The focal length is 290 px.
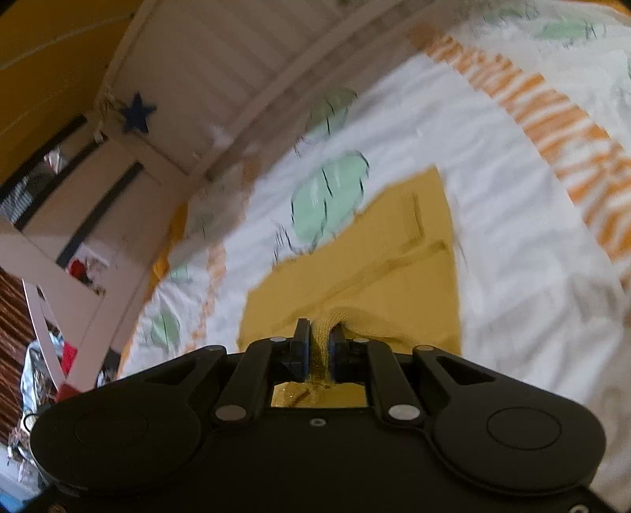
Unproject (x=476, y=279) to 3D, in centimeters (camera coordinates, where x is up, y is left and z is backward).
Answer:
(-1.9, -14.4, -24.3)

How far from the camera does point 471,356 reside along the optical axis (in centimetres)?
20.3

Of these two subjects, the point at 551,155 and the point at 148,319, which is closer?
the point at 551,155

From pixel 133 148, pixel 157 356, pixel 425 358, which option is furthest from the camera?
pixel 133 148

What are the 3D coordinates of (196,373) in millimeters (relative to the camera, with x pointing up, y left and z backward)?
(-31, 34, -72)

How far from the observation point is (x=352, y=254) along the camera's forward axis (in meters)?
0.41

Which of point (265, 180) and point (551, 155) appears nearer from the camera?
point (551, 155)

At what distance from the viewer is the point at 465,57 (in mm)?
431

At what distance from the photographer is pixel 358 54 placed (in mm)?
884

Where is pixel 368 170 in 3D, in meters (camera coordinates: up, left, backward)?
(0.155, -0.086, -0.496)

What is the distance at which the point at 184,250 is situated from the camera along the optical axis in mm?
1012

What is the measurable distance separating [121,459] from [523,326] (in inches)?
9.58

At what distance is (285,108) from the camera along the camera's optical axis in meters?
1.14

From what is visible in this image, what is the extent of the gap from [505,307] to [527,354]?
49 mm

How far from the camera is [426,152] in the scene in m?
0.40

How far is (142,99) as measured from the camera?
3.690ft

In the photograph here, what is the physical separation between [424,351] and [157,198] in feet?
4.93

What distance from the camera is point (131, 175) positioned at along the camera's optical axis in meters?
1.21

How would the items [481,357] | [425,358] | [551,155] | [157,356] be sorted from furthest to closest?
[157,356] → [551,155] → [481,357] → [425,358]

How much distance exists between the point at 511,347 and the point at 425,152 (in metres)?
0.32

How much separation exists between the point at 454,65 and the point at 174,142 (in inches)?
53.80

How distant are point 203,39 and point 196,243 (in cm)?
87.4

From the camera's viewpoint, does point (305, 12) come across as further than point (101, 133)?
No
